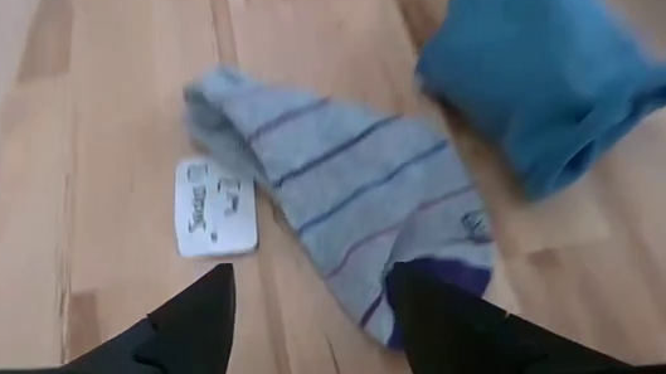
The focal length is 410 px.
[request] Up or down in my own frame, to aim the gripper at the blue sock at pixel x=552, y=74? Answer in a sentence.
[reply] You'd move up.
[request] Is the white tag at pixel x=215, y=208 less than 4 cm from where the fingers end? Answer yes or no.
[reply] No.
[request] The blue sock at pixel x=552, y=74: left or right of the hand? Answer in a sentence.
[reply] I'd say right.
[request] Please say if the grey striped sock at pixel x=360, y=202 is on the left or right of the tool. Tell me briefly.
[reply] Right.
